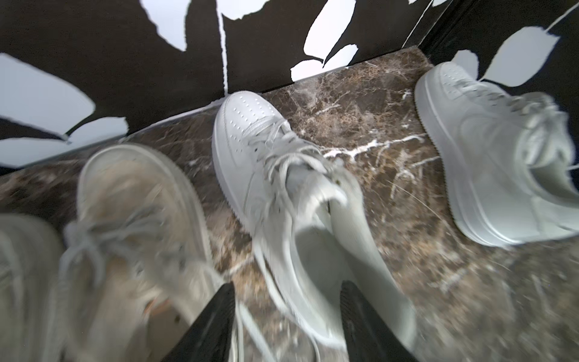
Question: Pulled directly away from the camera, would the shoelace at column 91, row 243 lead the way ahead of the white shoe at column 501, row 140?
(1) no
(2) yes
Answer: (1)

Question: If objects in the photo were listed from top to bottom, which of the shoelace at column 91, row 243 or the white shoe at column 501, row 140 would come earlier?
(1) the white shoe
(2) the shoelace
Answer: (1)

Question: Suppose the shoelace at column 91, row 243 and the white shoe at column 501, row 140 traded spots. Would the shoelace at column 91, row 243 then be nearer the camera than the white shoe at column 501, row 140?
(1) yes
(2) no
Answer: (2)

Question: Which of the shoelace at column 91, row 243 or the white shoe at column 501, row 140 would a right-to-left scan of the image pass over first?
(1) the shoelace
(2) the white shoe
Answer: (2)

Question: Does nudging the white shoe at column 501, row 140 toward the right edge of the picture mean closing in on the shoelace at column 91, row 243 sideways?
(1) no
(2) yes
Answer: (1)

